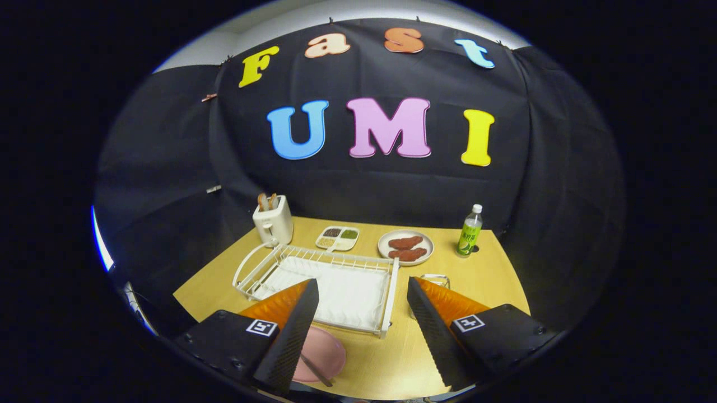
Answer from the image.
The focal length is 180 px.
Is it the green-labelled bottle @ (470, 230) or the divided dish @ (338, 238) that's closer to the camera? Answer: green-labelled bottle
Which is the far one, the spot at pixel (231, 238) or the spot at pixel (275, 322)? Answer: spot at pixel (231, 238)
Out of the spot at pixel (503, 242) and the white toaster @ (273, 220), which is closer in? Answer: white toaster @ (273, 220)
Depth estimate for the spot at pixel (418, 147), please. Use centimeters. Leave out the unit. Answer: 72.7
